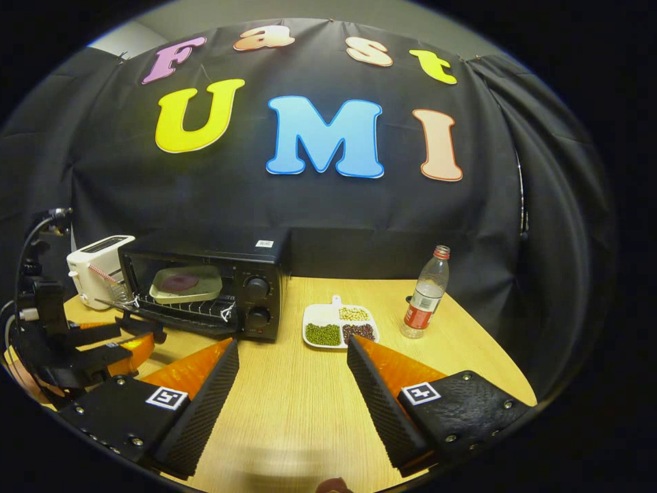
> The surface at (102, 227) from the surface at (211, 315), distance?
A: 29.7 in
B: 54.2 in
A: 29.7 in
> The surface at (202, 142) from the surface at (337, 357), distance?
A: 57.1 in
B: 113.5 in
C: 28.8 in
C: 28.8 in
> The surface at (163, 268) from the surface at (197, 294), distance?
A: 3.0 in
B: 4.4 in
B: 4.4 in
